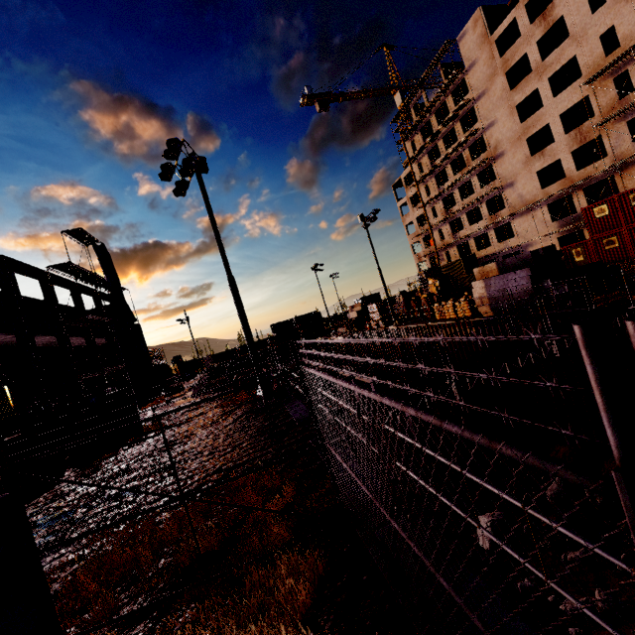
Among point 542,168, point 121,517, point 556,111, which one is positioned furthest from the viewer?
point 542,168

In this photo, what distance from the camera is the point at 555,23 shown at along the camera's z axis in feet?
102

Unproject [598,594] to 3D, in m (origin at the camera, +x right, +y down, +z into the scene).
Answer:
(5.47, 5.39, 6.18)

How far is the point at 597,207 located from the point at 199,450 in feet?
108

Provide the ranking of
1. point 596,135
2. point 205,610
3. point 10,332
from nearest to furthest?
1. point 205,610
2. point 10,332
3. point 596,135

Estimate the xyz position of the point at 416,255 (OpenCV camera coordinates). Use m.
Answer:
(19.73, -12.39, 63.44)

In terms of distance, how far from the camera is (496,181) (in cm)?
4197

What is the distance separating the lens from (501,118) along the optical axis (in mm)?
38875

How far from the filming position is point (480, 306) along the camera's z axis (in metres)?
19.4

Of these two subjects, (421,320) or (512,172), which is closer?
(421,320)

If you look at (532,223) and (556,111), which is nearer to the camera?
(556,111)

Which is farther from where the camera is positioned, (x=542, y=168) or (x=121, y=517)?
(x=542, y=168)

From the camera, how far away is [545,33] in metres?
32.2

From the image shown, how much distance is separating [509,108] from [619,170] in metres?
14.6

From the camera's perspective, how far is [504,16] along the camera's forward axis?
1502 inches

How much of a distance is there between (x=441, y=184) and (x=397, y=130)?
29485 mm

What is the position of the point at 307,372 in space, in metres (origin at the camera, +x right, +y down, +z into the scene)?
(-0.14, 0.72, 4.13)

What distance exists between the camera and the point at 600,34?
92.5 feet

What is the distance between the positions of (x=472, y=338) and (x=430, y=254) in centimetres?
6242

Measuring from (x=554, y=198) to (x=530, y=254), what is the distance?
89.8 ft

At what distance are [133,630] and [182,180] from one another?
14417 mm

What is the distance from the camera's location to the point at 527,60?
36531 mm

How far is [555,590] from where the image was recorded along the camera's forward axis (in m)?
6.78
